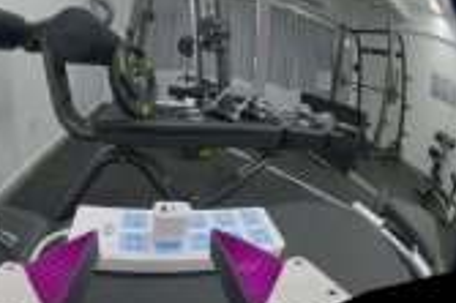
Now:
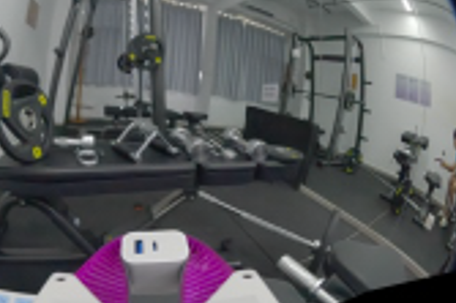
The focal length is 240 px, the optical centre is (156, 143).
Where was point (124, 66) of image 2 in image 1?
[184, 50]
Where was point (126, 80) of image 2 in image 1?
[186, 63]
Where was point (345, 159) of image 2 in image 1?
[387, 152]
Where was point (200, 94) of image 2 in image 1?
[255, 80]
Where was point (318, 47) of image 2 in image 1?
[364, 40]
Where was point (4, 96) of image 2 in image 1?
[120, 55]
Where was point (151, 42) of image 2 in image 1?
[219, 25]
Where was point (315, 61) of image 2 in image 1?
[362, 53]
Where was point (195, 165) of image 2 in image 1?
[280, 128]
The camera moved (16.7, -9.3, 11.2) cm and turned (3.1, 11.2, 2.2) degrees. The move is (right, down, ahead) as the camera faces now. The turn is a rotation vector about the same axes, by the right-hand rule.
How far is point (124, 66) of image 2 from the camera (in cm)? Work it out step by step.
Match in image 1: (184, 50)
Lens distortion: too large to triangulate
Depth by eye: about 315.7 cm
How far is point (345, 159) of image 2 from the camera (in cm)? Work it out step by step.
Match in image 1: (387, 152)
Lens distortion: too large to triangulate
Depth by eye: about 286.0 cm
